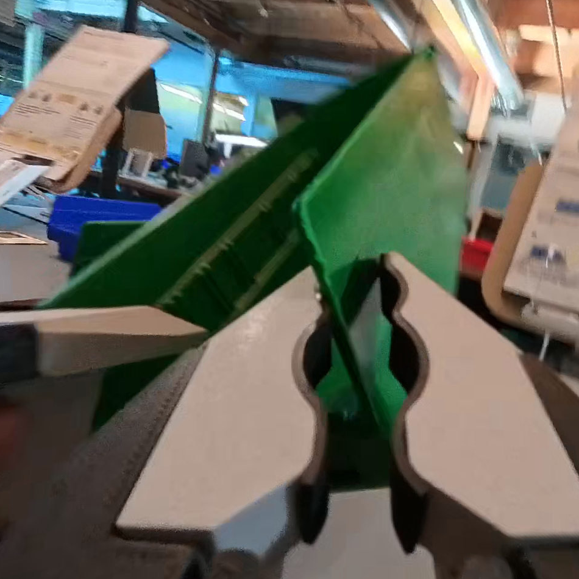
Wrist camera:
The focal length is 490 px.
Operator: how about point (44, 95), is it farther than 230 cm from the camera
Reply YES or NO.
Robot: NO
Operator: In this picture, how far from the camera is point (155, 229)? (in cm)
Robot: Approximately 23.0 cm.
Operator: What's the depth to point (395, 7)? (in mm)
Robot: I'd say 4292 mm.
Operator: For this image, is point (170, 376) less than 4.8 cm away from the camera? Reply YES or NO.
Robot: NO
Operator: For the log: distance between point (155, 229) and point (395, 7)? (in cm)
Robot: Roughly 486.0 cm.
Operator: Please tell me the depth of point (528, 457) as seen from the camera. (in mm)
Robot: Roughly 68 mm.
